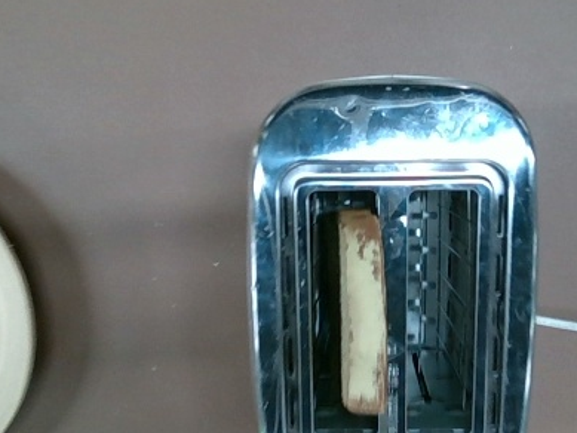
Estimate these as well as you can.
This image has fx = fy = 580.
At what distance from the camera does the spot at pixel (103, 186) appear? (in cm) 50.0 cm
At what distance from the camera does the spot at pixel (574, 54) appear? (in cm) 44.1 cm
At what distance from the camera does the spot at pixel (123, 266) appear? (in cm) 50.6 cm
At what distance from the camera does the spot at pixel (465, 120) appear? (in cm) 28.2 cm
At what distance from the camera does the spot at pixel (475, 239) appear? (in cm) 30.2 cm
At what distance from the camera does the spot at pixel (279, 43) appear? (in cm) 46.9 cm
